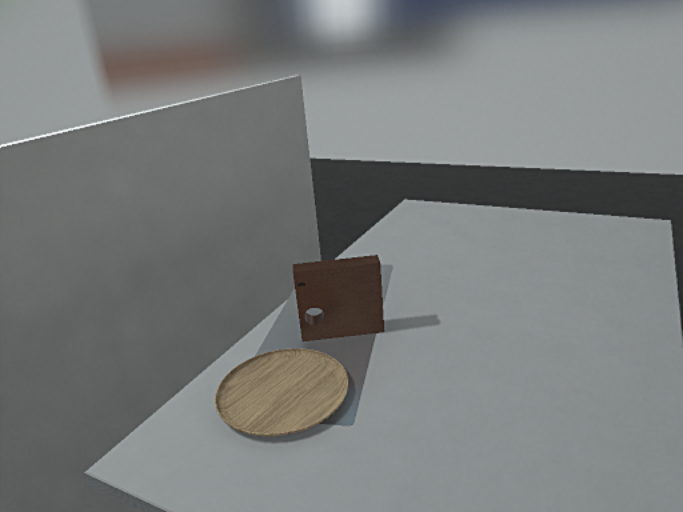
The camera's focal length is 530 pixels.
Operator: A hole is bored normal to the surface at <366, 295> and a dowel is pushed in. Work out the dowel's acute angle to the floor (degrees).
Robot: 0
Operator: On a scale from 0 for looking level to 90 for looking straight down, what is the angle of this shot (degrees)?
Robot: 24
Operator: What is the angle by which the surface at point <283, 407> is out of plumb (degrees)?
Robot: 90
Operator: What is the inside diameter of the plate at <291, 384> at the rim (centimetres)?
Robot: 20.4
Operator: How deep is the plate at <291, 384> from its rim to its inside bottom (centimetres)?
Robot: 1.1
